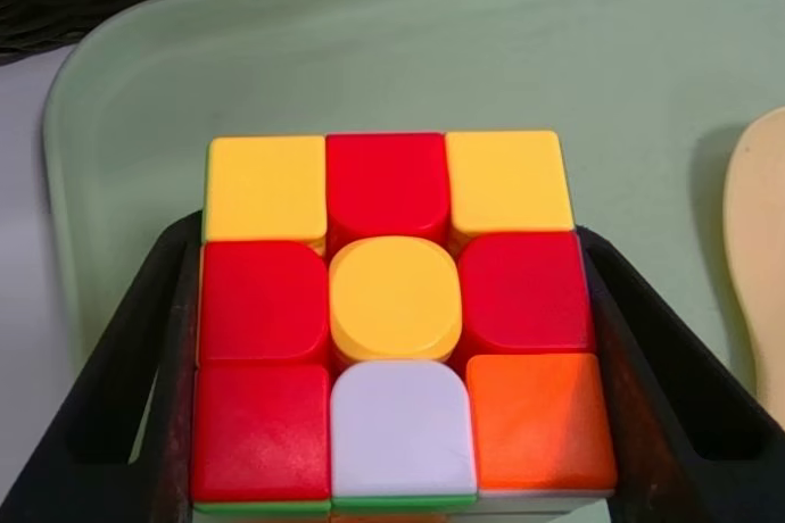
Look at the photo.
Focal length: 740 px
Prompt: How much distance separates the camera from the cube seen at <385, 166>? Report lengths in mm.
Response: 124 mm

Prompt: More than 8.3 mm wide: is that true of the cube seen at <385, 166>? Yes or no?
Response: yes

